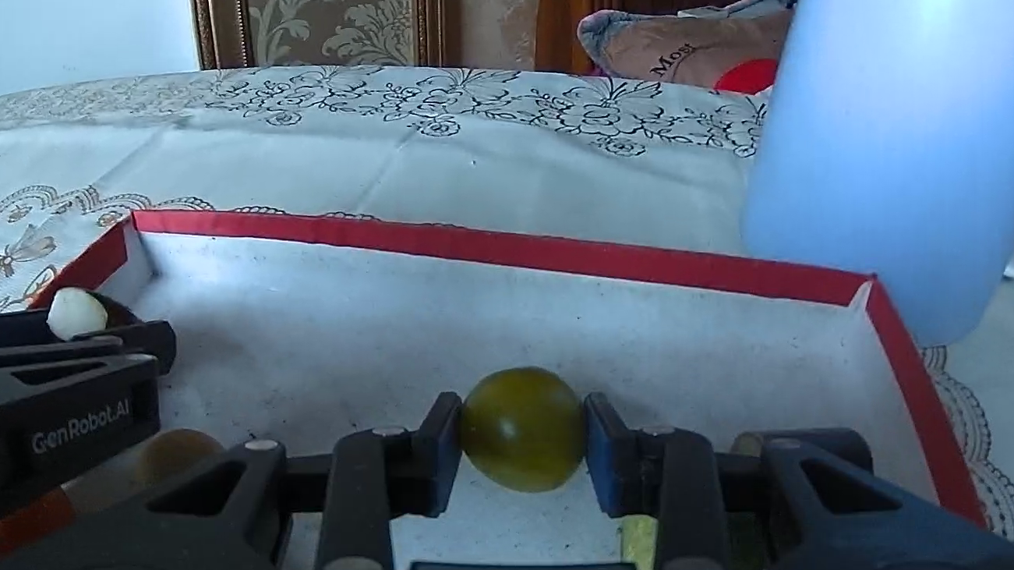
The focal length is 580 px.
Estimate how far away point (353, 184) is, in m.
0.31
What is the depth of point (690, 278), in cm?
20.1
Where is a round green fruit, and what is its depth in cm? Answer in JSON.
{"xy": [521, 429], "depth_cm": 12.6}
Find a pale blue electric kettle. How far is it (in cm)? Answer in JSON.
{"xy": [922, 82], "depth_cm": 17.7}
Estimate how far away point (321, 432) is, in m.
0.17
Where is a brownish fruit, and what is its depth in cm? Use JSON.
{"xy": [174, 454], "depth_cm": 13.3}
